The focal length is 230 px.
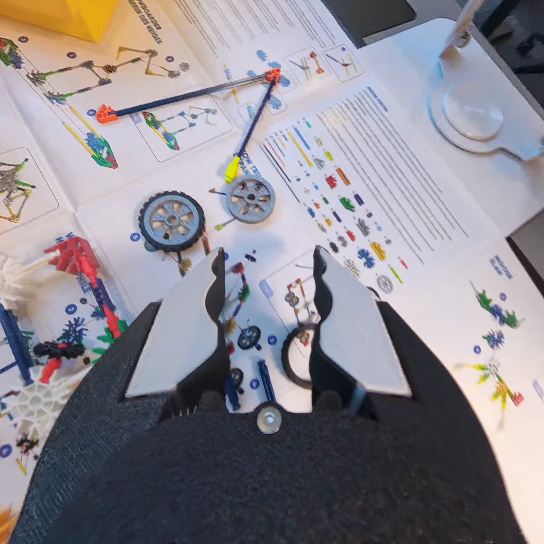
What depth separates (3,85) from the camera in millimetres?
173

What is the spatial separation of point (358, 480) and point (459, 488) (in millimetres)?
20

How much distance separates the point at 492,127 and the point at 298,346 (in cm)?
27.9

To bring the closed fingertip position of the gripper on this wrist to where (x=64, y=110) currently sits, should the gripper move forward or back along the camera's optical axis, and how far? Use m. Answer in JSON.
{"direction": "forward", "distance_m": 0.023}

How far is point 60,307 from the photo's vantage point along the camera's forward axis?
15.0 centimetres

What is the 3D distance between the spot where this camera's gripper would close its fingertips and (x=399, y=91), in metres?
0.216

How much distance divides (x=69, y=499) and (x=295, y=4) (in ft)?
1.193

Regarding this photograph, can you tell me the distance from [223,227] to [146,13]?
21.0cm

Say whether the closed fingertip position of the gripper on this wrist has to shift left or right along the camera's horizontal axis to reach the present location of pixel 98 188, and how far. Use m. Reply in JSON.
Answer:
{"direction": "left", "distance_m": 0.128}

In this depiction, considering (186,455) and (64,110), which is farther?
(64,110)

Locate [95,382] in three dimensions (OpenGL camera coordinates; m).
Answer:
(-0.049, -0.030, -0.063)

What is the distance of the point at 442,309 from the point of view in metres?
0.185

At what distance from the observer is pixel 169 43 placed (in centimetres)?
19.9

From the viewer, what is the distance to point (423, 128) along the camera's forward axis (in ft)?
0.719

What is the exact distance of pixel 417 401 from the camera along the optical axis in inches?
2.34

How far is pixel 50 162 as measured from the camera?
0.548ft

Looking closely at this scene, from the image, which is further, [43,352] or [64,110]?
[64,110]

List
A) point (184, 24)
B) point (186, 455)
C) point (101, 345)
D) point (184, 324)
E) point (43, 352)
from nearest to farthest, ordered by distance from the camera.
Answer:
point (186, 455), point (184, 324), point (43, 352), point (101, 345), point (184, 24)

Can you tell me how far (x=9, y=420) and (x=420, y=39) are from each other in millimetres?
469

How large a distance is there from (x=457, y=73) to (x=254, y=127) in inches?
8.82

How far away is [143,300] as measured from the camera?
0.158m

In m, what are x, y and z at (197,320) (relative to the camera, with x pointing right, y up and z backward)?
(-0.027, -0.017, -0.083)

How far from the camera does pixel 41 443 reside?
0.442ft

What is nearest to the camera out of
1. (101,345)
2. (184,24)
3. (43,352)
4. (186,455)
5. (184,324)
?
(186,455)

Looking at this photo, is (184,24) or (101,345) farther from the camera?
(184,24)

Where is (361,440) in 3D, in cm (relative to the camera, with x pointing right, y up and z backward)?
(1.9, -3.6, -4.8)

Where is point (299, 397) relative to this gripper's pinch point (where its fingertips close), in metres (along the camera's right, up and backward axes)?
(0.019, -0.102, -0.006)
